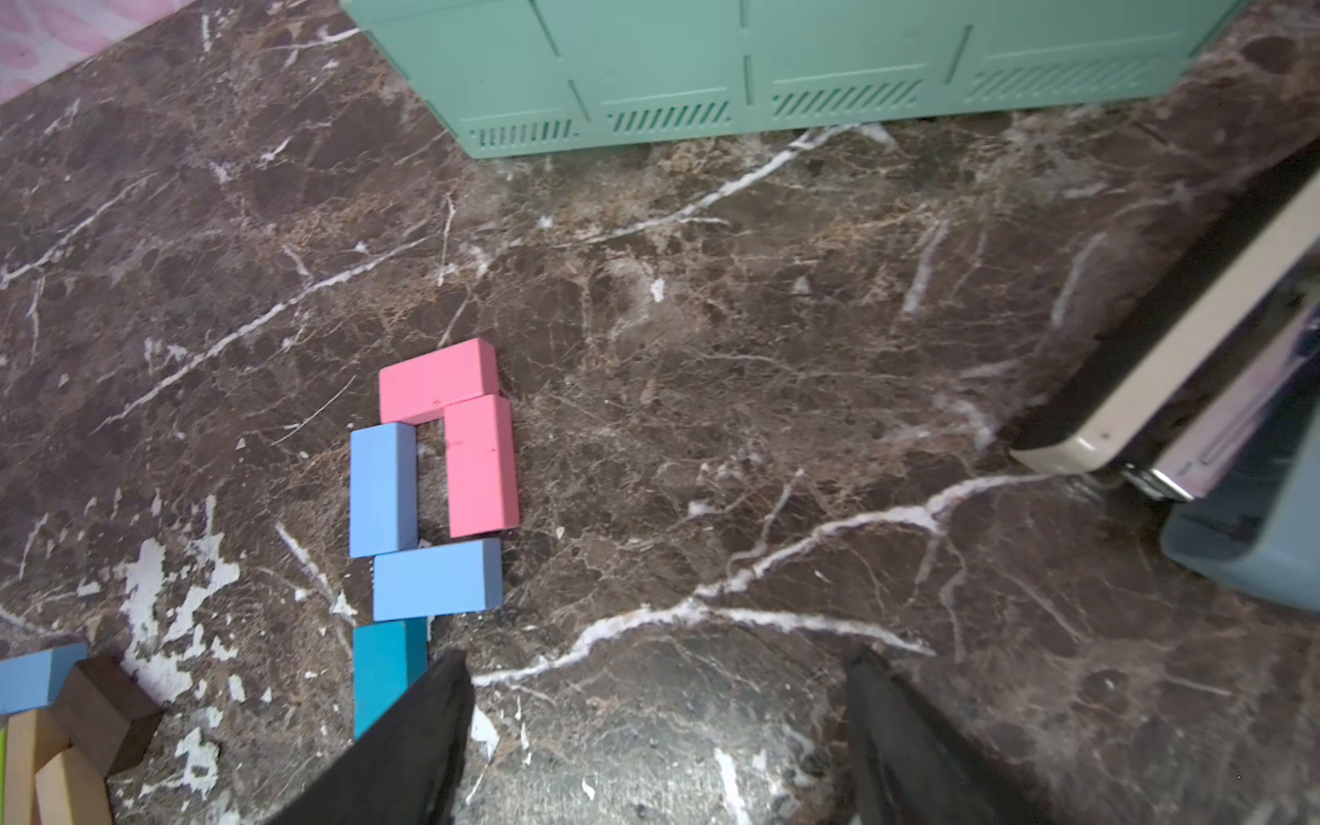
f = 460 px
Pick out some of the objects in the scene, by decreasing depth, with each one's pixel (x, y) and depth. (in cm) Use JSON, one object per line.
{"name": "pink block", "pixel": [416, 390], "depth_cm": 23.7}
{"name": "blue block", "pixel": [383, 497], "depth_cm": 23.1}
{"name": "pink block", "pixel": [482, 491], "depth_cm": 21.8}
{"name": "green plastic basket", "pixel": [505, 78], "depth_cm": 21.5}
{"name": "blue block", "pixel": [388, 657], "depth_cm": 21.5}
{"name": "blue block", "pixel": [465, 577], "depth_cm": 21.2}

